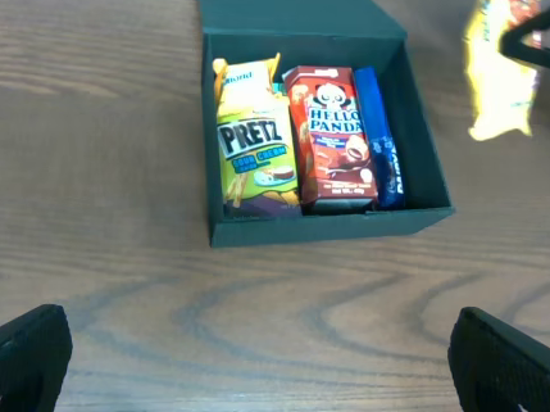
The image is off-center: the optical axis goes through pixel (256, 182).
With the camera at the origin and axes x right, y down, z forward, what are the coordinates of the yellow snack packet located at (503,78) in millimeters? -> (180, -75, 303)
